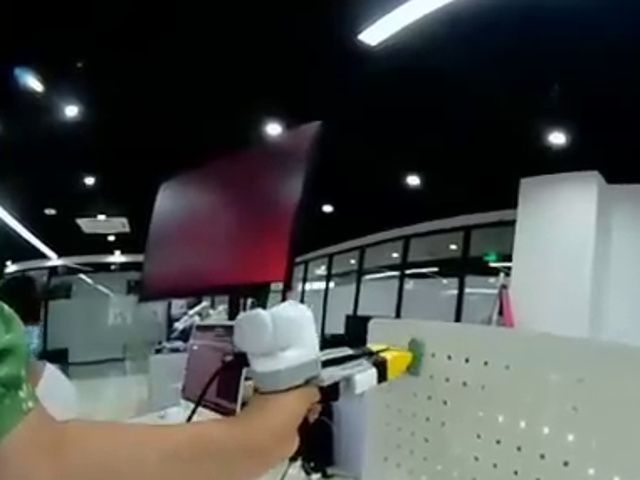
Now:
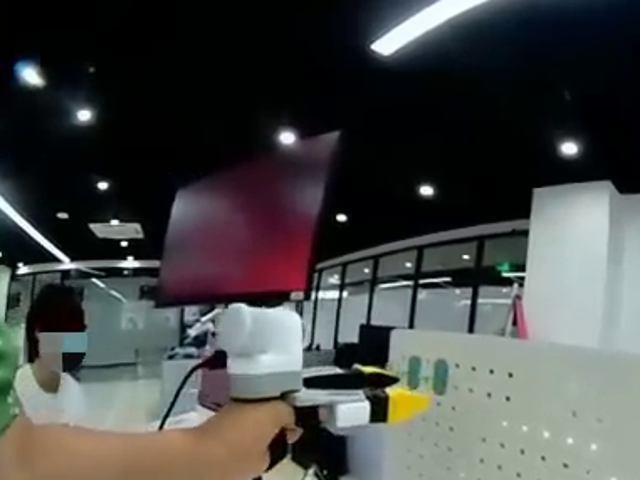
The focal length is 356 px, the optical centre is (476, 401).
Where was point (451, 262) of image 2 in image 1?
[438, 252]
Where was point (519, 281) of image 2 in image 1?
[506, 270]
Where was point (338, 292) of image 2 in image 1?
[324, 283]
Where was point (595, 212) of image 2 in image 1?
[582, 202]
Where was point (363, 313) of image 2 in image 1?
[350, 303]
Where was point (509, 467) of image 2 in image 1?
[486, 457]
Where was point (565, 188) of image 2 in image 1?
[552, 178]
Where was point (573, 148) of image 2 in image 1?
[561, 138]
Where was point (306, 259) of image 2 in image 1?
[286, 250]
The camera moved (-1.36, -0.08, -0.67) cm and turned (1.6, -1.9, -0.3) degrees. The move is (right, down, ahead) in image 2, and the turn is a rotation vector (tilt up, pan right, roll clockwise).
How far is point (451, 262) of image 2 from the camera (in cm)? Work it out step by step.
Match in image 1: (438, 252)
Lens distortion: too large to triangulate
Depth by eye ≈ 429.8 cm
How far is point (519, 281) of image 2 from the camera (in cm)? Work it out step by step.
Match in image 1: (506, 270)
Lens distortion: too large to triangulate
Depth by eye ≈ 368.9 cm
